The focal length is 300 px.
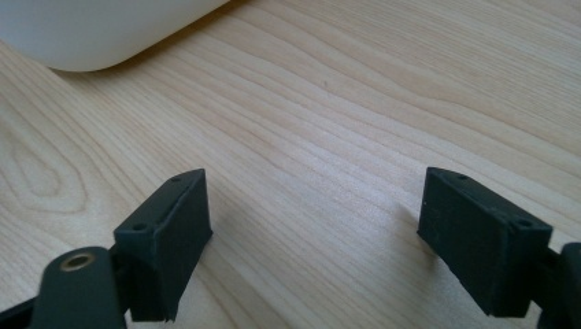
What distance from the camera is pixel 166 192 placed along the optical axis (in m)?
0.077

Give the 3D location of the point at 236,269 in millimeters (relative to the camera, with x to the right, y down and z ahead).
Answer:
(-18, 36, 102)

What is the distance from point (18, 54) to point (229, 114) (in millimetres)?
120

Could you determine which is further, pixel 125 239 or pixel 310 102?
pixel 310 102

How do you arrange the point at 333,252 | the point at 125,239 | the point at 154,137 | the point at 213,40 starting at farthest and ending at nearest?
the point at 213,40 → the point at 154,137 → the point at 333,252 → the point at 125,239

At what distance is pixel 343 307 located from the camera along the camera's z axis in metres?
0.096

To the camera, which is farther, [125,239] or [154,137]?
[154,137]

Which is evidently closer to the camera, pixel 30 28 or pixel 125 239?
pixel 125 239

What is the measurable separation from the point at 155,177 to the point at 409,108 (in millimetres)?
114

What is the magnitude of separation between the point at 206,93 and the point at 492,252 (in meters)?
0.125

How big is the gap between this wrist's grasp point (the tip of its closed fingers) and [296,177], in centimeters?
0.9

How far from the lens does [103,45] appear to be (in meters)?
0.131

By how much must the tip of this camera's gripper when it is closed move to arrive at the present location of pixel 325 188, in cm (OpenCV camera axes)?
(0.5, 0.3, 0.4)

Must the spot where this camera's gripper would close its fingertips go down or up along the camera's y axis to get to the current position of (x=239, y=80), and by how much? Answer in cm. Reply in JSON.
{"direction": "up", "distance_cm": 4.7}

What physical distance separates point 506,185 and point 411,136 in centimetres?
4.1

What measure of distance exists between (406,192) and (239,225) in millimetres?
65

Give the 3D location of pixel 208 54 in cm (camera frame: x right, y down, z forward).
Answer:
(-4.2, -5.7, 15.3)

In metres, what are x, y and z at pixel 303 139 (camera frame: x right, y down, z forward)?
(0.006, -0.011, 0.128)

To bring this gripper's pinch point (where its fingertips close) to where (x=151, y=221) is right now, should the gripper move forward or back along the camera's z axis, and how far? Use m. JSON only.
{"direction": "back", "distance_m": 0.049}

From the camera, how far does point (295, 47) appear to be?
15.6cm

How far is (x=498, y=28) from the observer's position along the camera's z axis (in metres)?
0.163

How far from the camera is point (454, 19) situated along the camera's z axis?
166 millimetres

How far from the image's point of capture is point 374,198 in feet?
0.377

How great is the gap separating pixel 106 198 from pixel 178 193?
0.192 ft

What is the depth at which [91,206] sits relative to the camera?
11.3 cm

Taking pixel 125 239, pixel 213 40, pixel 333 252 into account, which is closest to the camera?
pixel 125 239

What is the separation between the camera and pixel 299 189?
0.383 ft
